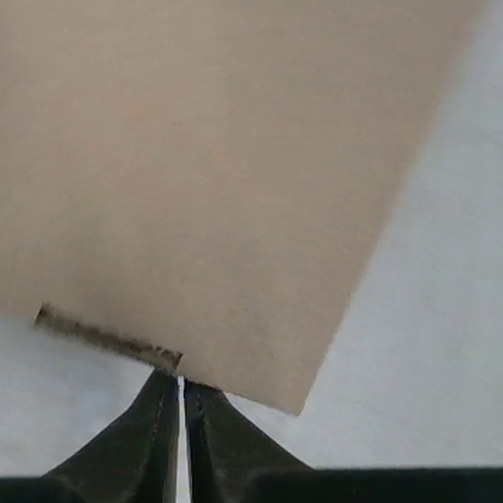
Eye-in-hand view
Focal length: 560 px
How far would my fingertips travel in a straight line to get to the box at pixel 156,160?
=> 64 mm
